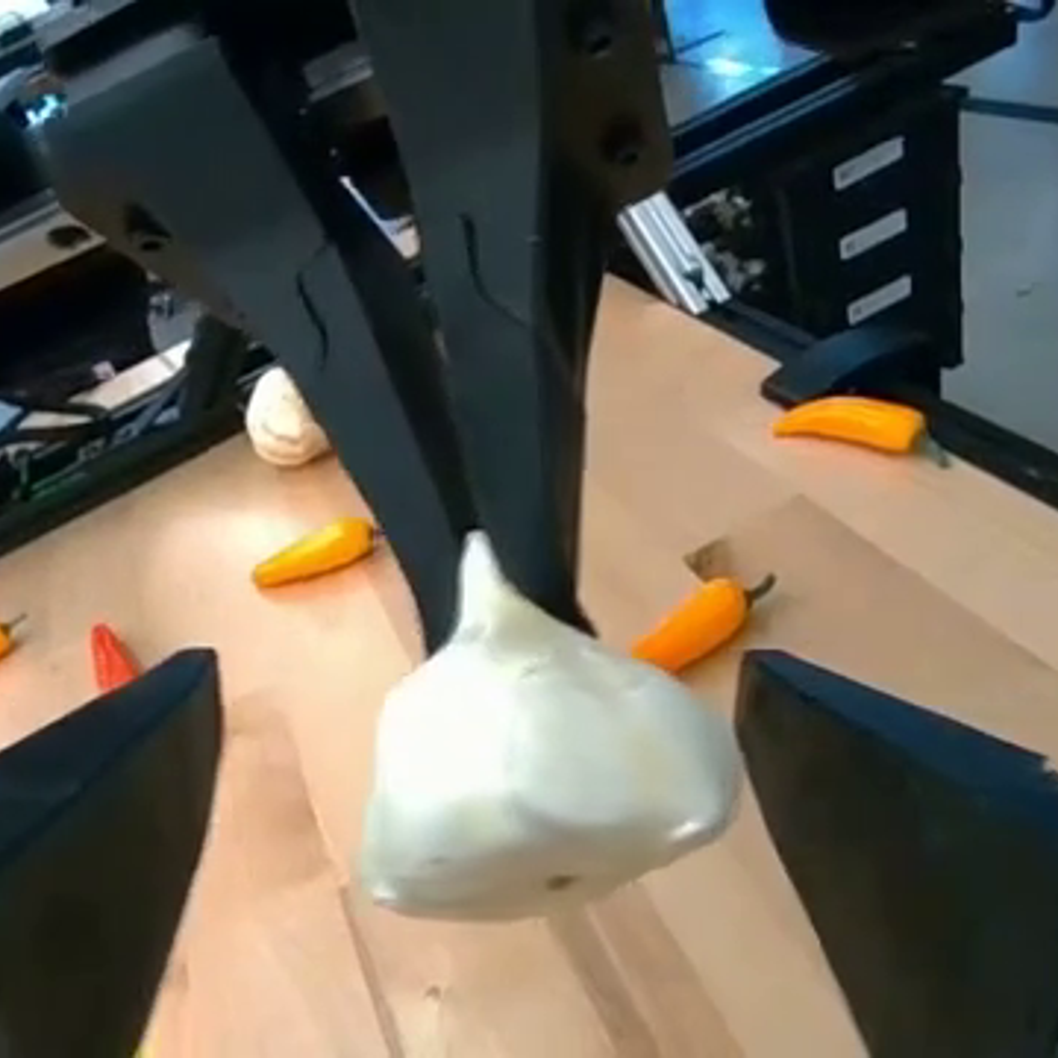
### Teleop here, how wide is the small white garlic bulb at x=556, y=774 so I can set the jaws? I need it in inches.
Close to 1.1 in.

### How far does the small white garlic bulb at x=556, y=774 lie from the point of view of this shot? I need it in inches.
That's 3.2 in.

